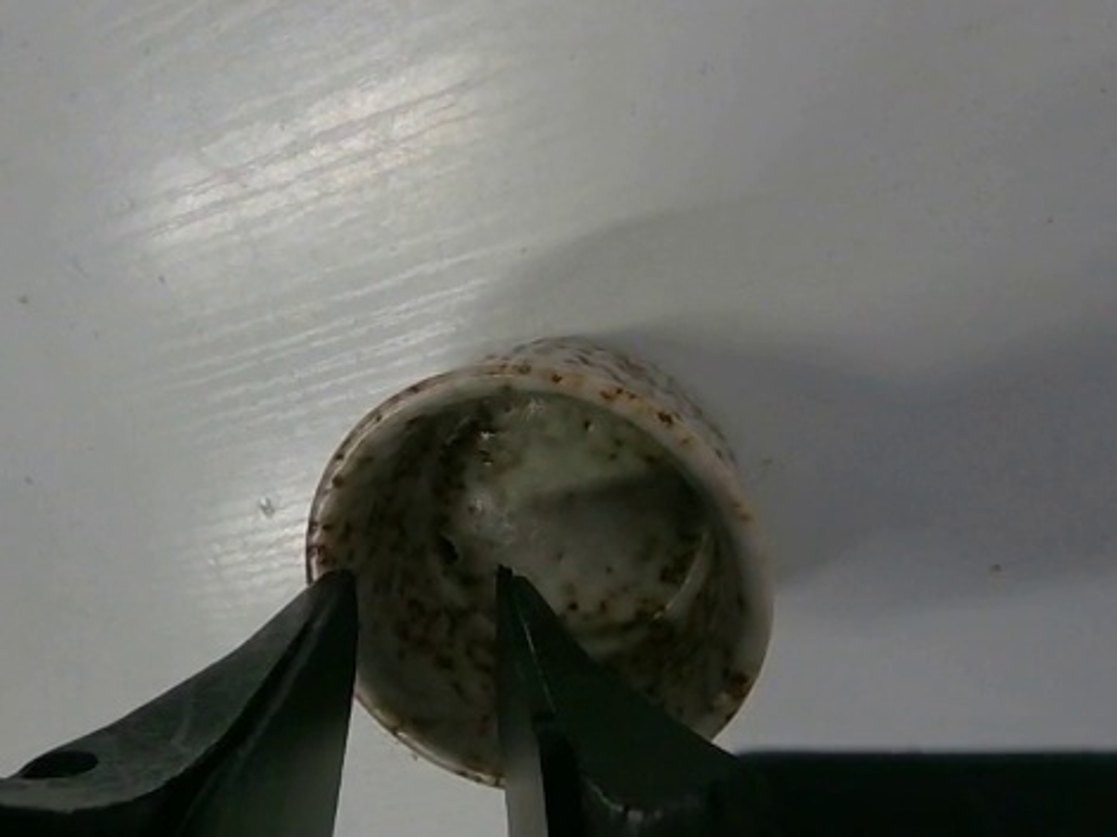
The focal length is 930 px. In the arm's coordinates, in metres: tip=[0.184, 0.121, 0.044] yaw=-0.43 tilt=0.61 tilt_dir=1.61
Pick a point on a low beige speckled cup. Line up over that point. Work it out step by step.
Low beige speckled cup: pixel (556, 458)
Where the gripper would land: (470, 537)
Gap right in the picture ~ 0.016 m
Gap up in the picture ~ 0.016 m
Picture right, in the arm's axes = (cos(yaw), sin(yaw)) = (cos(-0.43), sin(-0.43)) = (0.909, -0.417)
Picture up, in the arm's axes = (-sin(yaw), cos(yaw)) = (0.417, 0.909)
Move = gap right * picture right + gap up * picture up = 0.016 * (0.909, -0.417) + 0.016 * (0.417, 0.909) = (0.021, 0.008) m
Goal = tip + move = (0.184, 0.121) + (0.021, 0.008) = (0.205, 0.129) m
Length of the move = sqrt(0.021**2 + 0.008**2) = 0.022 m
Lined up before moving (within 0.02 m)? 0.022 >= 0.02, so no
